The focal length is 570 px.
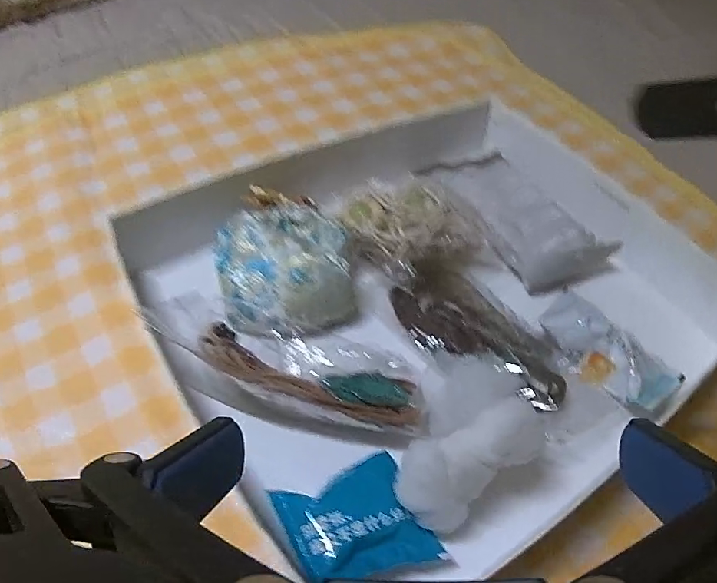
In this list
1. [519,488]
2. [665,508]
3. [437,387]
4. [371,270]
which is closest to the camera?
[665,508]

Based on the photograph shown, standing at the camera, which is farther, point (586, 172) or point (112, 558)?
point (586, 172)

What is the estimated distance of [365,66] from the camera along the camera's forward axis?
56.8 cm

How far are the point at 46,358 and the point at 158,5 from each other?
21.74 inches

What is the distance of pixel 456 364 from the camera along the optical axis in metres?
0.269

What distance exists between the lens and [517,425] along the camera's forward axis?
24.1cm

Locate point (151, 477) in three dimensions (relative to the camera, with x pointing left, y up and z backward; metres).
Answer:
(0.039, -0.034, -0.097)

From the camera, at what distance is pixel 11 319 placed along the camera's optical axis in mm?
324

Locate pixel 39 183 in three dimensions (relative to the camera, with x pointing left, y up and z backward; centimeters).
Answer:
(26.3, 8.6, -41.0)

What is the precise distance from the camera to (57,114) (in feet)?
1.552

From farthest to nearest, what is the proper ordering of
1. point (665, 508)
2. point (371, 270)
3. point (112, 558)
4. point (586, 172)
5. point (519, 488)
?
point (586, 172)
point (371, 270)
point (519, 488)
point (665, 508)
point (112, 558)

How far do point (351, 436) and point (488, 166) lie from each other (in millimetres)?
249

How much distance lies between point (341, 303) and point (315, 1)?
53.5cm

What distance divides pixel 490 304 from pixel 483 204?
0.274 feet

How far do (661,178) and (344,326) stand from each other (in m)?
0.356

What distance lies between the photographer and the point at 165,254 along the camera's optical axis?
0.356 metres

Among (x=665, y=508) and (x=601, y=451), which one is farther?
(x=601, y=451)

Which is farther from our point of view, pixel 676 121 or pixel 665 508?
pixel 676 121

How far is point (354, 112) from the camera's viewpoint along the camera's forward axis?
50.6 cm

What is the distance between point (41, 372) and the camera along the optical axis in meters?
0.301

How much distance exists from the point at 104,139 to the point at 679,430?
0.492m

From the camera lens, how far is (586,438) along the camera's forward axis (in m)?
0.290

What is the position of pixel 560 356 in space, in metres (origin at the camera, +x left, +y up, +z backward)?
(-0.116, -0.038, -0.318)
